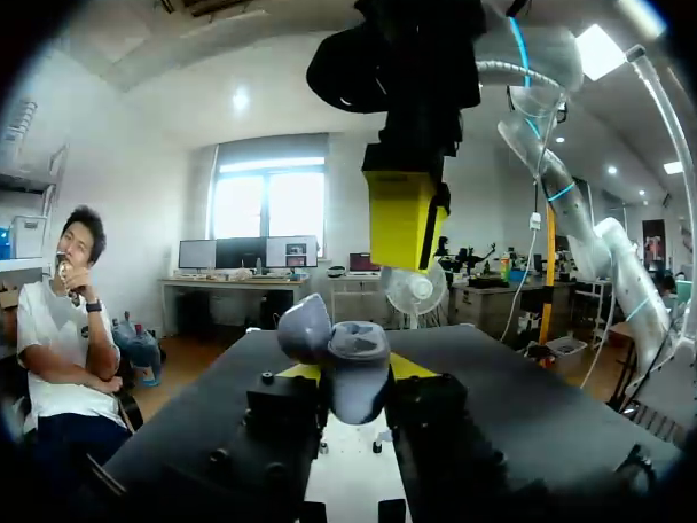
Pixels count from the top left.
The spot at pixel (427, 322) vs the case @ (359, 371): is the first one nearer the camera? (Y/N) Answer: N
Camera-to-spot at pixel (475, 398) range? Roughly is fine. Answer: Looks like 0.3 meters.
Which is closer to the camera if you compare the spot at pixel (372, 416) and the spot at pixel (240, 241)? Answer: It looks like the spot at pixel (372, 416) is nearer.
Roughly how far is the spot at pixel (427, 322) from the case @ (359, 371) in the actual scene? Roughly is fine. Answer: Just about 2.2 meters.
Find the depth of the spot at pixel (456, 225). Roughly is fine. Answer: The camera is 2.8 meters from the spot at pixel (456, 225).
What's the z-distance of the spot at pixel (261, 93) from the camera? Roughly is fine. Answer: 1.8 meters.
